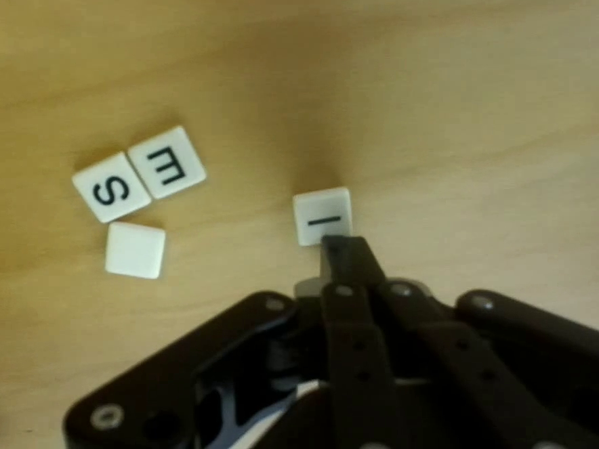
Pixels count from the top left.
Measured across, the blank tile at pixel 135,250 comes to 1.9 cm.
